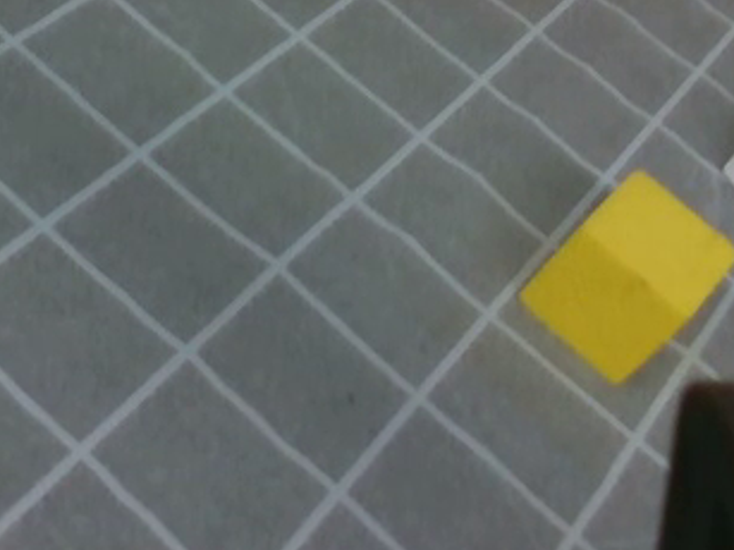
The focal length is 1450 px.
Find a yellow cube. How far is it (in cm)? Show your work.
Pixel: (644, 264)
Opposite edges: (570, 343), (691, 211)
Apparent size = sqrt((691 - 570)^2 + (343 - 211)^2) = 179 px
True size ≈ 4.9 cm
Distance = focal length * true size / apparent size = 1450 * 4.9 / 179 = 39.7 cm
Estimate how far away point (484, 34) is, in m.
0.478
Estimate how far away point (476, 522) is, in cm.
35.2
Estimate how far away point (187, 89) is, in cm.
41.3
